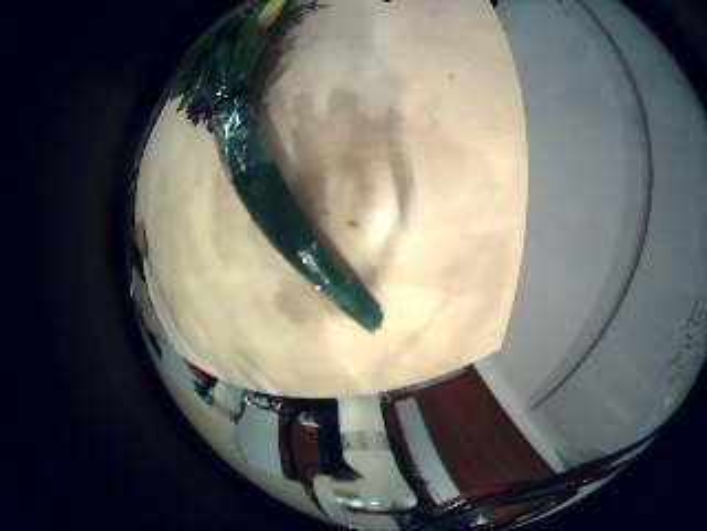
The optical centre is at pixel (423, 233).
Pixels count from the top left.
> Can you see whether pixel (480, 127) or pixel (442, 341) is farther from the camera? Answer in a sentence.
Between pixel (442, 341) and pixel (480, 127), the one that lies farther from the camera is pixel (442, 341).
> Compute the depth of pixel (403, 271) in camera coordinates. Tell me briefly.
The estimated depth of pixel (403, 271) from the camera is 18.5cm.
> quick check: pixel (412, 102) or pixel (544, 171) closer to cam? Answer in a sentence.
The nearer to the camera, of pixel (412, 102) and pixel (544, 171), is pixel (412, 102).
> What is the direct line distance between pixel (544, 171) and pixel (546, 279)? Tell me briefly.
The estimated distance from pixel (546, 279) to pixel (544, 171) is 32.2cm.
> How far into the scene is pixel (546, 279), counting from the camera? Tell me briefly.
Pixel (546, 279) appears at a camera distance of 43.6cm.
